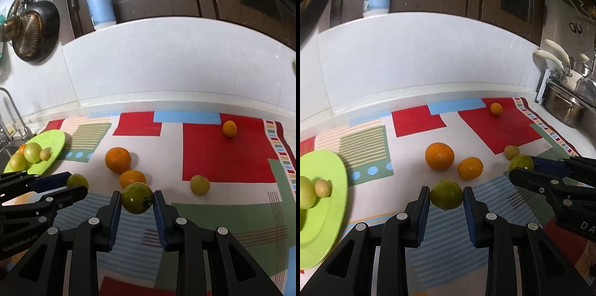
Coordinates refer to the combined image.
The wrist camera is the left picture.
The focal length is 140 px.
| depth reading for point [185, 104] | 31.4 centimeters. |
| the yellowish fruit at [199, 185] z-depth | 16.3 centimeters. |
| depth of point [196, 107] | 31.2 centimeters. |
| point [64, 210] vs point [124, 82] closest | Point [64, 210]. |
